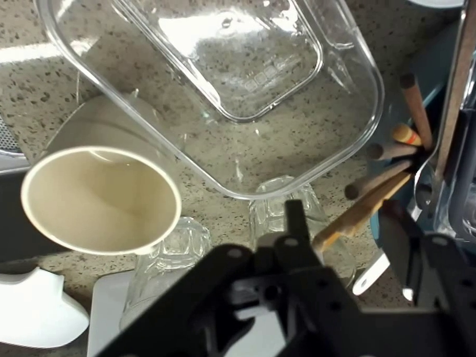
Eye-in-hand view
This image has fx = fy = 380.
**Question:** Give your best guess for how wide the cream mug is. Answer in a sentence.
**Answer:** From the image, the width of the cream mug is estimated at 92 mm.

